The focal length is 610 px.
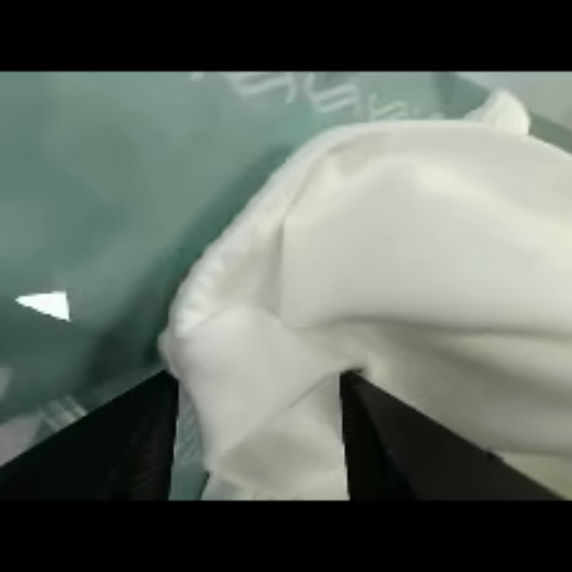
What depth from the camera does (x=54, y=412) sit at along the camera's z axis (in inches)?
5.98

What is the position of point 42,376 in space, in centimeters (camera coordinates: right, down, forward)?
(-5.2, 1.9, 14.3)

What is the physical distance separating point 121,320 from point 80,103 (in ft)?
0.19

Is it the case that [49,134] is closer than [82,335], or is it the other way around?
[49,134]

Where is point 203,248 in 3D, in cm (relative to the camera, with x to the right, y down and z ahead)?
(-1.7, -1.3, 16.3)

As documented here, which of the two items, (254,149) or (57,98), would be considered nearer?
(57,98)

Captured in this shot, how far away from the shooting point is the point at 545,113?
308 mm

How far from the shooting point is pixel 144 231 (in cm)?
14.4

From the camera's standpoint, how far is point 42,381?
0.14m

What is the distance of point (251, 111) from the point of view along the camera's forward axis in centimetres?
15.1

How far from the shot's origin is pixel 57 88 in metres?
0.11

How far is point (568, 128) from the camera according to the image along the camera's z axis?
344mm

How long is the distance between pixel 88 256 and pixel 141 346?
3.6 centimetres

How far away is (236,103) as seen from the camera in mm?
145

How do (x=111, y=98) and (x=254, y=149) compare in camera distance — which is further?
(x=254, y=149)

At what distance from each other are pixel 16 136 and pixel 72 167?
0.54 inches

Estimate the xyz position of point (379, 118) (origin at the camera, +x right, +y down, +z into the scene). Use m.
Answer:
(0.036, -0.056, 0.195)

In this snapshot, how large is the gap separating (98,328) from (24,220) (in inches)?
1.48

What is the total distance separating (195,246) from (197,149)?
0.089 ft

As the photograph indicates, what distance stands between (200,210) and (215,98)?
28 millimetres

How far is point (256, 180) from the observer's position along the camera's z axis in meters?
0.17
